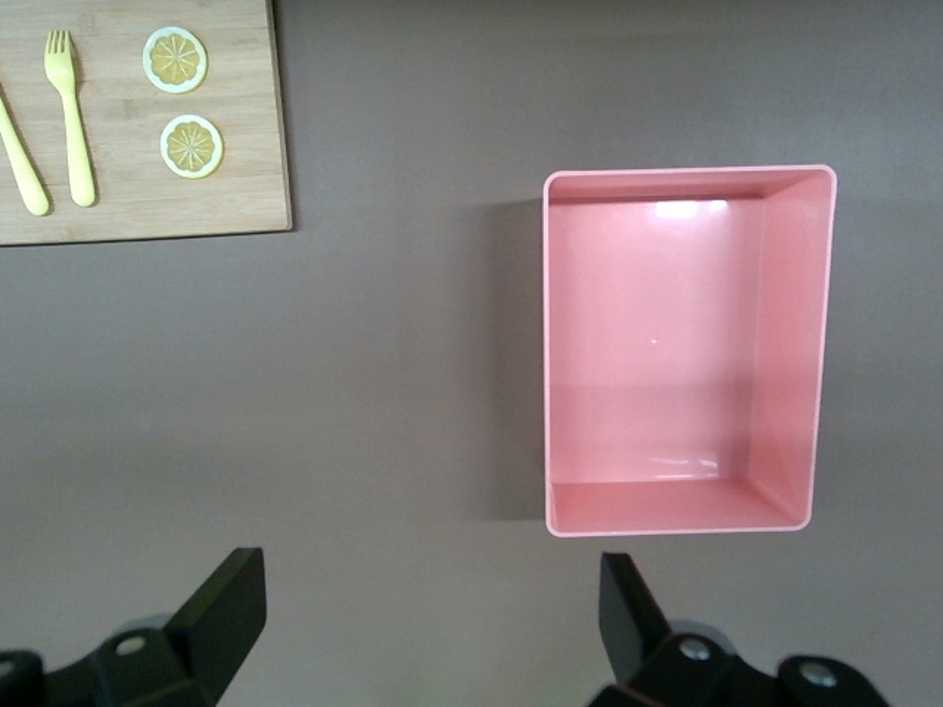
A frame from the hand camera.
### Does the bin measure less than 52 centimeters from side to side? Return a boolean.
True

